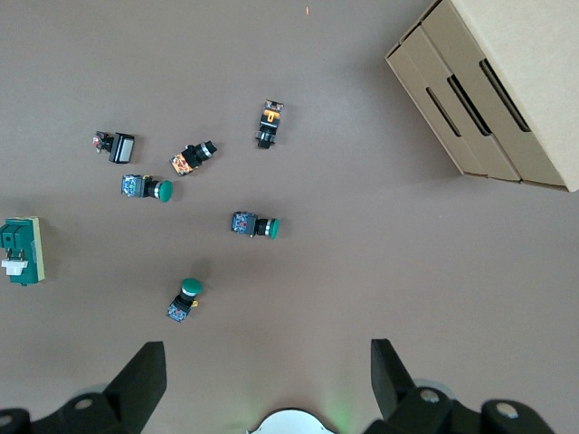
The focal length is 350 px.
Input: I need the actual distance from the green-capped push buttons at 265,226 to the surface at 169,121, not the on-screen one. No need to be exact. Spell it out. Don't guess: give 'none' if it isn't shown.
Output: twenty-four centimetres
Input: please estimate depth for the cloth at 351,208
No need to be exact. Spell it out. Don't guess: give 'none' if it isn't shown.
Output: none
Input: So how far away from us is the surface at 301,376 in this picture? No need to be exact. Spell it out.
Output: sixty-nine centimetres
